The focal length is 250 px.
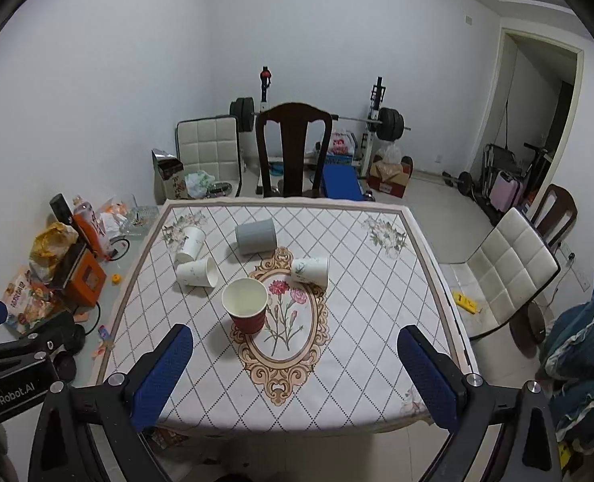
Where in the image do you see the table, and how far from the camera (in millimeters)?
[356,344], 481 millimeters

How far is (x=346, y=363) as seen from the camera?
0.451 metres

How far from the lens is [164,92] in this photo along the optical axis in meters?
1.053

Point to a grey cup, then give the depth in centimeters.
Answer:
(255, 235), 60.8 centimeters

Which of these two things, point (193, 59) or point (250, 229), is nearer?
point (250, 229)

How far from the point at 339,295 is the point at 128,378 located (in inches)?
21.29

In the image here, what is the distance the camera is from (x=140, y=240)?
2.231 ft

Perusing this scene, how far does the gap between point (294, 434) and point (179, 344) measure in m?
0.402

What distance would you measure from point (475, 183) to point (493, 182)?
0.878ft

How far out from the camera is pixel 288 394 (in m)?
0.401

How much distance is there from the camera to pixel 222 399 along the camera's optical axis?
0.381m

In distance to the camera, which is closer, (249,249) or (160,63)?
(249,249)

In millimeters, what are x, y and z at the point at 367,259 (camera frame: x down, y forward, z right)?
(50, 663, 194)

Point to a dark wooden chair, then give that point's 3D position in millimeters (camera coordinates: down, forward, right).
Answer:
[293,152], at (-486, 1301, -18)

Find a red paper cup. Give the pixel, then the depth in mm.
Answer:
(246,305), 453 mm

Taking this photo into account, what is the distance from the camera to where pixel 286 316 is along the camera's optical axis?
1.726 feet

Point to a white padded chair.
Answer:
(509, 272)

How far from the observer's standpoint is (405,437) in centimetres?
79.3

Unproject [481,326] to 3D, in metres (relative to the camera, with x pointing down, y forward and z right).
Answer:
(0.350, 0.791, 0.792)

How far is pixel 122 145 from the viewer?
796mm

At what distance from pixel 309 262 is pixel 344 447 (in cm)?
89.7

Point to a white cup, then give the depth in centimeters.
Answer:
[310,269], 55.5 centimeters

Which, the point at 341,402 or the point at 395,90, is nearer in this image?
the point at 341,402
